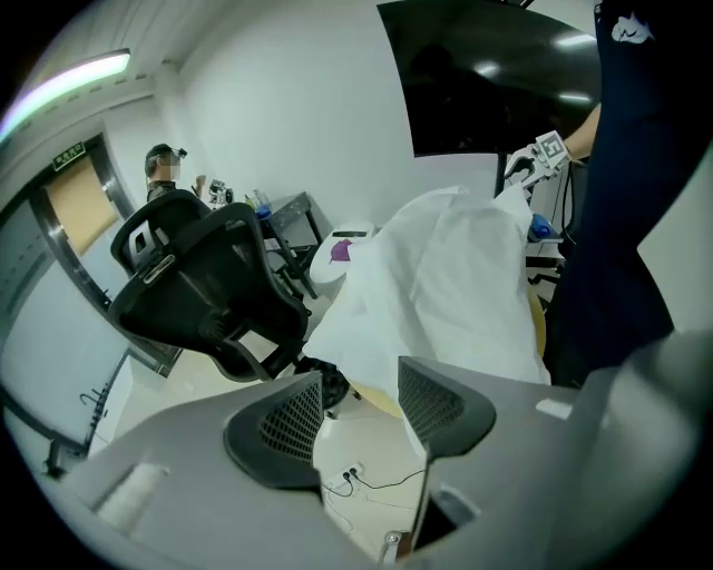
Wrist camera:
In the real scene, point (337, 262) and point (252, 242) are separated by 69 cm, point to point.
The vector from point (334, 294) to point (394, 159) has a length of 100 cm.
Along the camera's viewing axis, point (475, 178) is 90 cm out.
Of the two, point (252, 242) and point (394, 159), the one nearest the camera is point (252, 242).
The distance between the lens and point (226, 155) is 114 cm.
